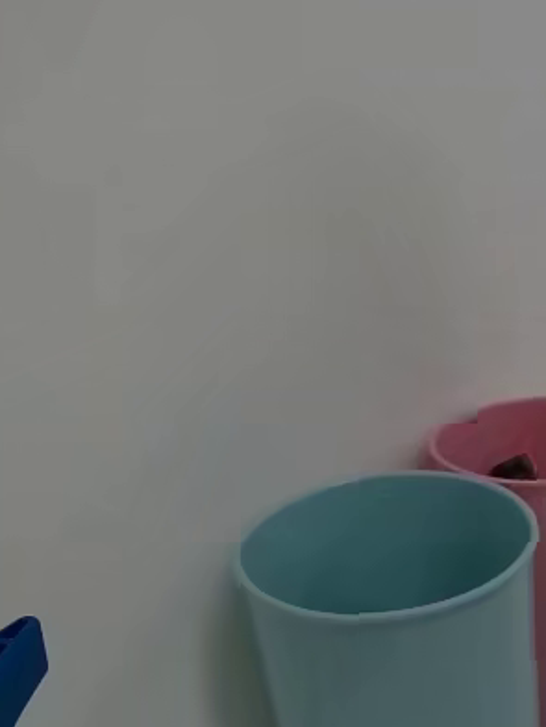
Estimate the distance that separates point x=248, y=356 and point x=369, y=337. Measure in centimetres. 9.8 centimetres.
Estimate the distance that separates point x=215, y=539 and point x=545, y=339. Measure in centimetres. 34.8 centimetres.
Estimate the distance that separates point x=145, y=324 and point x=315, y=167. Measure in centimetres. 14.6 centimetres.
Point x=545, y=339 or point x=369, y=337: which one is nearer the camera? Point x=369, y=337.
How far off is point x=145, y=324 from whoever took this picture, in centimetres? 38.9 centimetres.
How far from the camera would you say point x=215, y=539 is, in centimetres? 42.7 centimetres.
